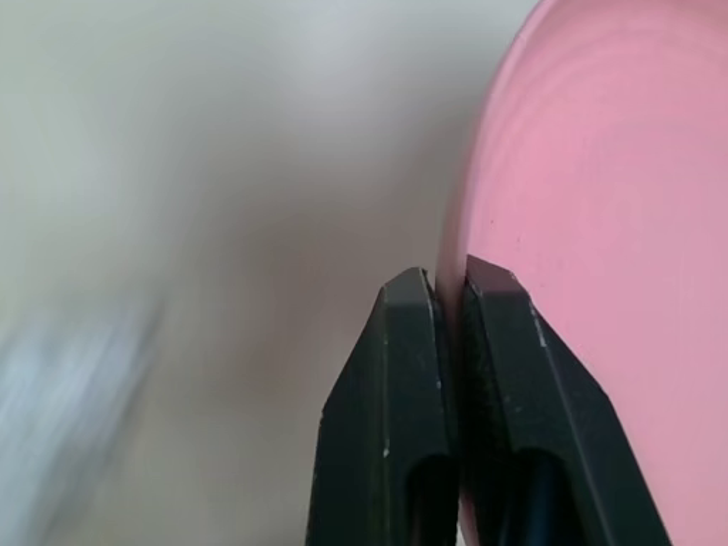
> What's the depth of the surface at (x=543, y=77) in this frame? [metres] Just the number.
0.129
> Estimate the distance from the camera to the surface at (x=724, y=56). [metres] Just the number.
0.164
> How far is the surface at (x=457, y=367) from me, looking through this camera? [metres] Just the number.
0.076
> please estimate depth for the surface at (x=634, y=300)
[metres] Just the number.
0.138
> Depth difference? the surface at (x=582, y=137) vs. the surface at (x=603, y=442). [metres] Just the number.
0.077
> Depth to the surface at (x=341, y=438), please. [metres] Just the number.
0.063
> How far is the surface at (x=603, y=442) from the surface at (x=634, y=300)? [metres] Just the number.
0.088
